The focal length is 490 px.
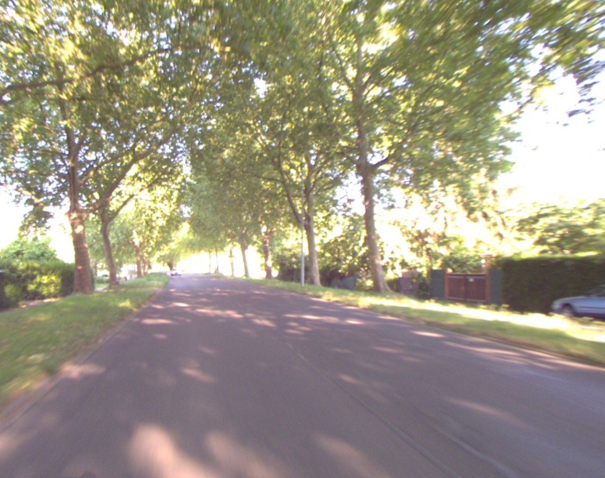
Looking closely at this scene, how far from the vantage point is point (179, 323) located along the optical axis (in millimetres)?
13421

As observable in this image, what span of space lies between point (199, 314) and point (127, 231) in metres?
47.1

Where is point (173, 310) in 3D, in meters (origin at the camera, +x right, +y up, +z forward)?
(-4.84, -2.62, 17.30)

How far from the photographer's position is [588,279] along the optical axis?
2038cm

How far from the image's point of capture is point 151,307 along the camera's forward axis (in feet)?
61.7

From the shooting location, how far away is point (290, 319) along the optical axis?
1473 centimetres

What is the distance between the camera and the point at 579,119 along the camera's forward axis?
13534 mm

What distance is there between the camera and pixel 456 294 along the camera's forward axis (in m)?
29.3

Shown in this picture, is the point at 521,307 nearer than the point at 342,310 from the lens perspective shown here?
No

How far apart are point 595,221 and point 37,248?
5037 cm

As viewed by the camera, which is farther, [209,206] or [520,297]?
[209,206]

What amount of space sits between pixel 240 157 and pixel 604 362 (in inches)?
1219

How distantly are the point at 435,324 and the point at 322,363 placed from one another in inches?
201

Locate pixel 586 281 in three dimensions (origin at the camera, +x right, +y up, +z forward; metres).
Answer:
(9.80, -1.61, 20.34)

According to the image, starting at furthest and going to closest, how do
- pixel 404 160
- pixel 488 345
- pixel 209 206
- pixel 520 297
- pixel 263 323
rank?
1. pixel 209 206
2. pixel 520 297
3. pixel 404 160
4. pixel 263 323
5. pixel 488 345

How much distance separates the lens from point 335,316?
1552 centimetres

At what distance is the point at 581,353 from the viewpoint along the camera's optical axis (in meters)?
8.91

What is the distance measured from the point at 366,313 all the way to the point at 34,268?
25.7m

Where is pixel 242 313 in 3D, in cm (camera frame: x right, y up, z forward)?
(-217, -254, 1651)

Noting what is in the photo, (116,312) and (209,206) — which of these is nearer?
(116,312)

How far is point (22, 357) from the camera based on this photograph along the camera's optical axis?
7.30 meters

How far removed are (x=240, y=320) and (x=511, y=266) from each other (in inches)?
587

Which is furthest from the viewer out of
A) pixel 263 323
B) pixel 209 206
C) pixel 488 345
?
pixel 209 206
